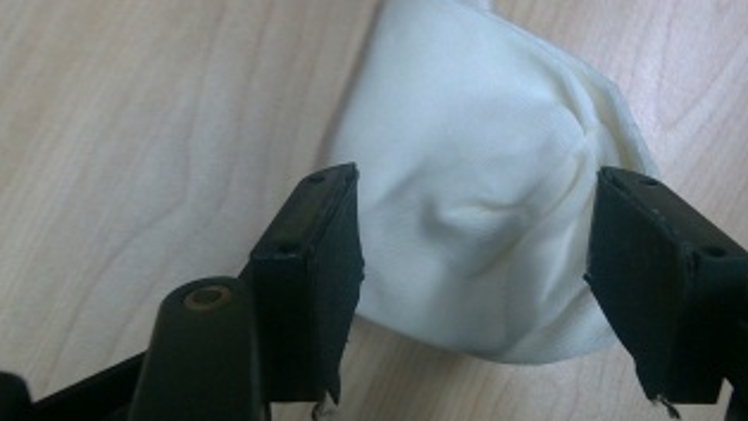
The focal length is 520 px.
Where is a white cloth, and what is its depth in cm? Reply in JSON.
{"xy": [482, 127], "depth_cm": 13.8}
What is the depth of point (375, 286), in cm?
13.8
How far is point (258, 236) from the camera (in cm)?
15.0
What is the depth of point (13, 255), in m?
0.149
